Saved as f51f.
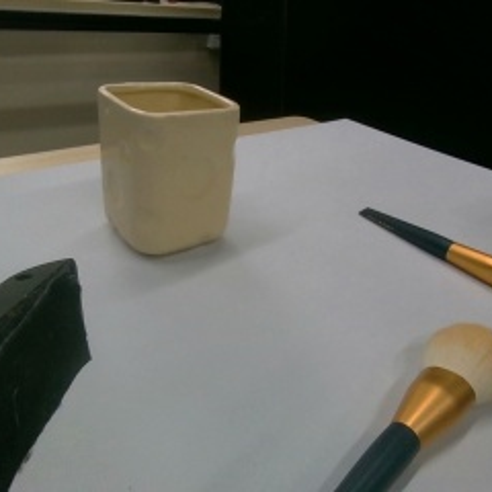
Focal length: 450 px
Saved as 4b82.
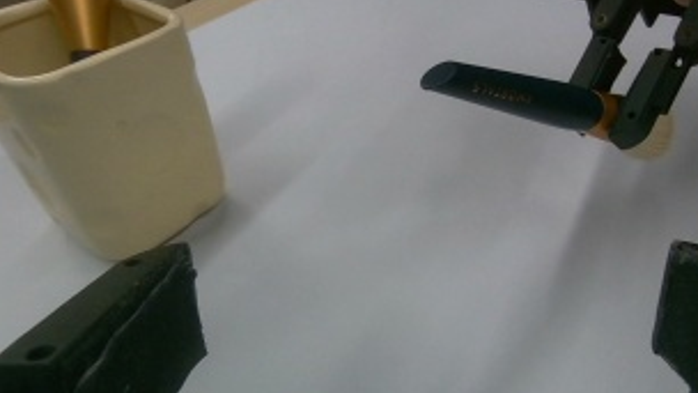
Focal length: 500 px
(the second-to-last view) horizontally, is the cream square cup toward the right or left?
Left
